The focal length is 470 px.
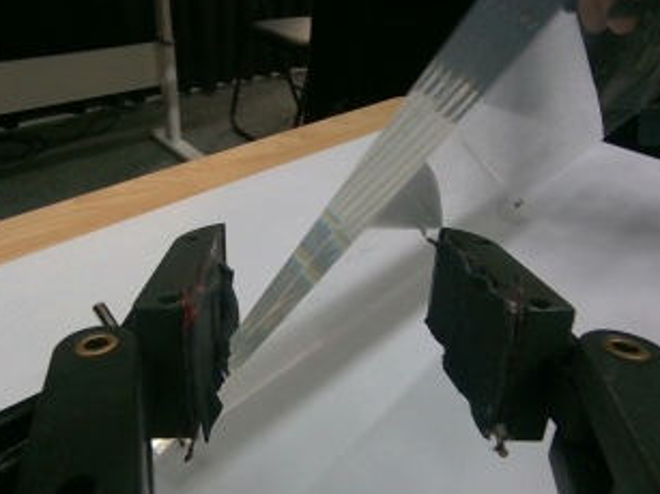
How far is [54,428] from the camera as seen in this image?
0.051m

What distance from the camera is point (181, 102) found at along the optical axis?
2.286 meters

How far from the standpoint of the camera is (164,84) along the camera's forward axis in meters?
1.668

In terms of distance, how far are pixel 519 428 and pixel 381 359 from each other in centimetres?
16.4

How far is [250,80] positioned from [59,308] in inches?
101.71

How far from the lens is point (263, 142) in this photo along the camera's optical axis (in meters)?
0.496

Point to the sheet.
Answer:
(433, 110)

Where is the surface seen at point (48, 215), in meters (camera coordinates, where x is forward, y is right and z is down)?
(0.342, -0.219, -0.024)

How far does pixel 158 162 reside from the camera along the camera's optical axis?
174.7cm

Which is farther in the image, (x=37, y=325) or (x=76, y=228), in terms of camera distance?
(x=76, y=228)

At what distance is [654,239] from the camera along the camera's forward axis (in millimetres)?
385

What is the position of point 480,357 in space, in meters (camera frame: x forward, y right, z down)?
(0.087, 0.027, 0.020)

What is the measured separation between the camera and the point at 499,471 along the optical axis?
0.202 m

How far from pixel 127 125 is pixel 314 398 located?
2066 mm

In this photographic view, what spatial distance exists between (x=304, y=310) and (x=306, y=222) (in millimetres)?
93

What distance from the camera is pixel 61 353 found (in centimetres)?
6.3

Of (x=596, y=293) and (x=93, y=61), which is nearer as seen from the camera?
(x=596, y=293)

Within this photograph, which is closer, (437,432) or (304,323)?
(437,432)
